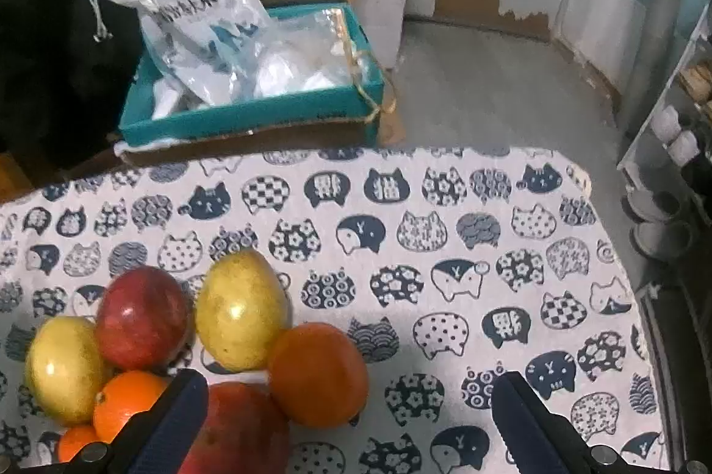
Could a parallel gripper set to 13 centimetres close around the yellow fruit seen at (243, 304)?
Yes
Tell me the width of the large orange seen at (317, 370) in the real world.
5.8 centimetres
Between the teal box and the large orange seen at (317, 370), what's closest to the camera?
The large orange
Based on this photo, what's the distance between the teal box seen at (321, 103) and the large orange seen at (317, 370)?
35.4 centimetres
